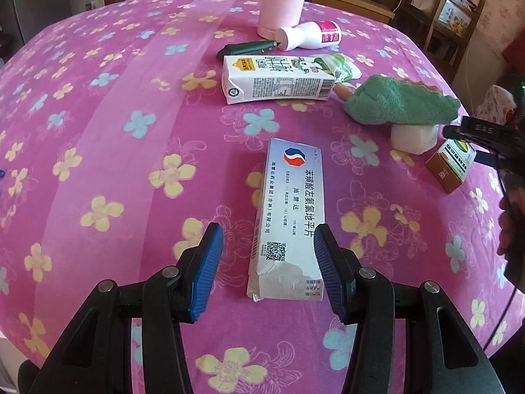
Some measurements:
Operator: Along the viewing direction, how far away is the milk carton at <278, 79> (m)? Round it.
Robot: Roughly 0.21 m from the viewpoint.
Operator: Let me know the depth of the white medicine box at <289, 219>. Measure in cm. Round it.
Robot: Close to 15 cm.
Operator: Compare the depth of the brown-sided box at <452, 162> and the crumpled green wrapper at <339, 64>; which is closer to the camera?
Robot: The brown-sided box is nearer.
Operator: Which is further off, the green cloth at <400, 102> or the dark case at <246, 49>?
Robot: That would be the dark case.
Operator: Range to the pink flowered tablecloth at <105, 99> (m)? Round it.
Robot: Approximately 0.22 m.
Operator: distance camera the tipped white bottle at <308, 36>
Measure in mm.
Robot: Roughly 301 mm.
